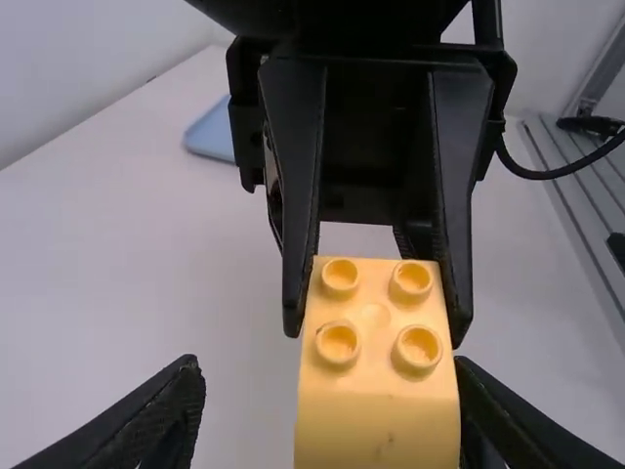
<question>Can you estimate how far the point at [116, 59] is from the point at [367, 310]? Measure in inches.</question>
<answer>Measured in 3D, the distance from the point at [367, 310] to the point at [116, 59] is 25.5 inches.</answer>
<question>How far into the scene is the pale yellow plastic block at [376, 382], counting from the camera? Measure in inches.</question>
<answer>As far as I can tell, the pale yellow plastic block at [376, 382] is 2.9 inches from the camera.</answer>
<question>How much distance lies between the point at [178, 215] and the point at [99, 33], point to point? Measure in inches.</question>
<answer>The point at [99, 33] lies at a distance from the point at [178, 215] of about 12.9 inches.</answer>
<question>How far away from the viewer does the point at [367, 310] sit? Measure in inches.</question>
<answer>The image puts the point at [367, 310] at a depth of 3.2 inches.</answer>
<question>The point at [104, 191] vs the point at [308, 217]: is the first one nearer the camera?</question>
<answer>no</answer>
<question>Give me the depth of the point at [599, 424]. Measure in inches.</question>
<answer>In this image, the depth of the point at [599, 424] is roughly 11.9 inches.</answer>
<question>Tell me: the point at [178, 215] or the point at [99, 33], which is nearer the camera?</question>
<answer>Of the point at [178, 215] and the point at [99, 33], the one in front from the camera's view is the point at [178, 215].</answer>
